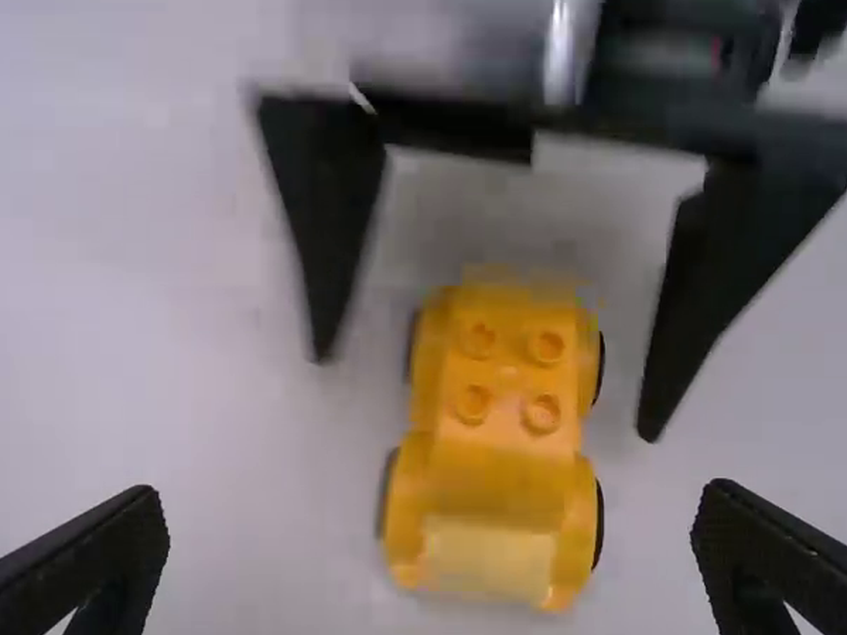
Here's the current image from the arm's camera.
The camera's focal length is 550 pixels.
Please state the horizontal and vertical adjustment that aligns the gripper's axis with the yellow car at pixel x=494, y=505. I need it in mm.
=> Right: 14 millimeters, down: 20 millimeters
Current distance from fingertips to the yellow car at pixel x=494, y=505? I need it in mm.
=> Approx. 33 millimeters
